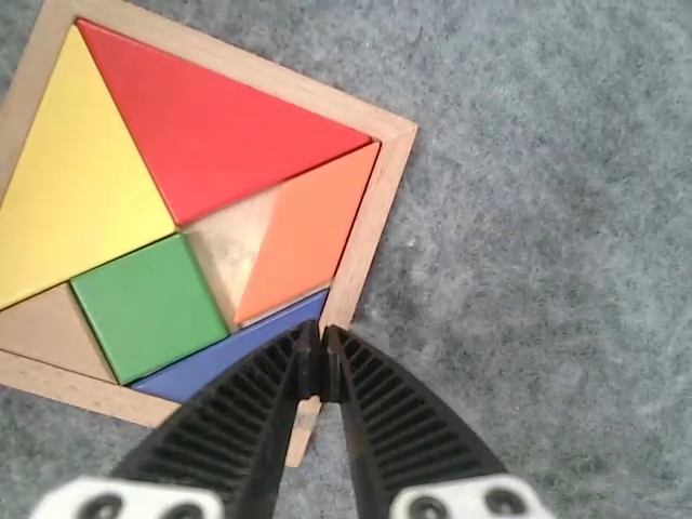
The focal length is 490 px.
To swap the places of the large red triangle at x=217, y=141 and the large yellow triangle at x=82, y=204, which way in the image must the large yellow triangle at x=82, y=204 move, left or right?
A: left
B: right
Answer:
B: right
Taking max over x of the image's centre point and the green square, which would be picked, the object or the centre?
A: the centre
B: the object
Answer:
A: the centre
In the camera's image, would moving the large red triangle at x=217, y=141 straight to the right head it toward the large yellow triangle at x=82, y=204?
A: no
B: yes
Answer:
A: no
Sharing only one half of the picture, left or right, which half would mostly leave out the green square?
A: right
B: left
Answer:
A: right
